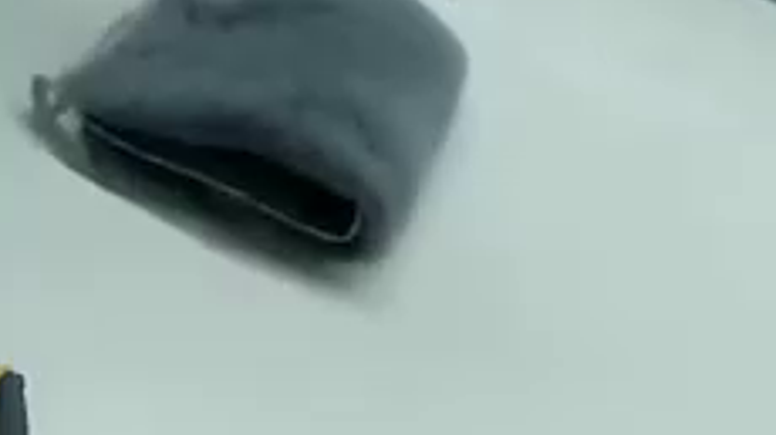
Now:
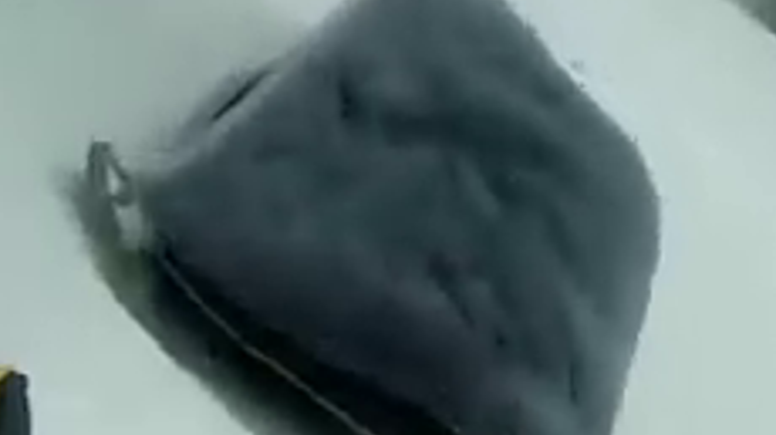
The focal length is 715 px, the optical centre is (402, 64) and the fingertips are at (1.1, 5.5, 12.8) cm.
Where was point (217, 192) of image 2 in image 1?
[116, 76]
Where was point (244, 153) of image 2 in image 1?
[130, 54]
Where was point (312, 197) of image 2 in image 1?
[177, 65]
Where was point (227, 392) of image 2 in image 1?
[148, 202]
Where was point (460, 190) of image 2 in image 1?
[275, 38]
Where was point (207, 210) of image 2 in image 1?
[111, 87]
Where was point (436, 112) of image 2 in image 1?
[251, 4]
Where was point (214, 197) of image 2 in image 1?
[114, 79]
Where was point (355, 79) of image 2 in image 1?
out of view
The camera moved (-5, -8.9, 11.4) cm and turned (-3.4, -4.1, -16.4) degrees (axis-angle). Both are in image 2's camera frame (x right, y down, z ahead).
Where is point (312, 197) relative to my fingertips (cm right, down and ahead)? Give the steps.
In image 1: (177, 65)
Lens distortion: small
With the camera's turn undone = (177, 65) rotated by (3.4, 4.1, 16.4) degrees = (245, -32)
Shift in y = -32 − 197 = -229 px
Pixels from centre = -32 − 64 = -96 px
Depth = (focal length × move down − pixels from centre × move ahead) / shift = (715 × (-8.9) − (-96) × 11.4) / (-229) = (-6363.5 − (-1094.4)) / (-229) = -5269.1 / (-229) = 23.0 cm
Right of the camera ≈ -3.0 cm
Down from the camera ≈ 4.4 cm
Offset = (right, down, depth) − fingertips = (-3.0, 4.4, 23.0) − (1.1, 5.5, 12.8) = (-4.1, -1.1, 10.2) cm
Between the fingers? no
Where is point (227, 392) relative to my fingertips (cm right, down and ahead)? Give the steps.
In image 1: (148, 202)
Lens distortion: too large to triangulate
Estimated depth ≈ 19.9 cm
Right of the camera ≈ -5.4 cm
Down from the camera ≈ 10.1 cm
Offset = (right, down, depth) − fingertips = (-5.4, 10.1, 19.9) − (1.1, 5.5, 12.8) = (-6.5, 4.6, 7.1) cm
Between the fingers? no
